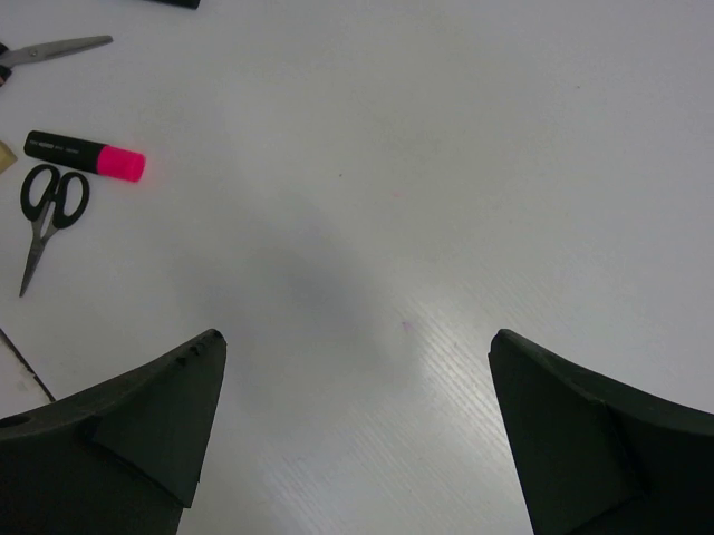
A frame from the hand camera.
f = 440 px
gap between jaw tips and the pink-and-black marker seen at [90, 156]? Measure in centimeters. I'd put it at 33.8 centimeters.
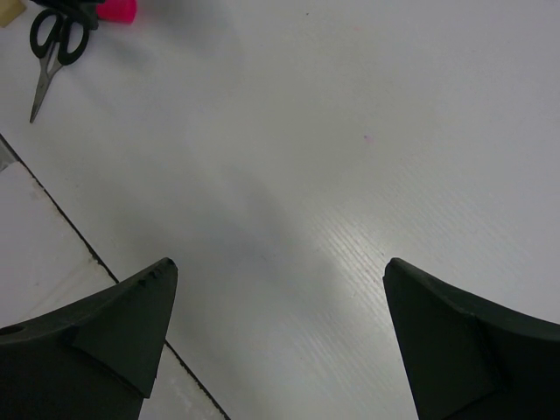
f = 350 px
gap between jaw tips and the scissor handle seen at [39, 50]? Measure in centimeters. I'd put it at 36.3 centimeters.
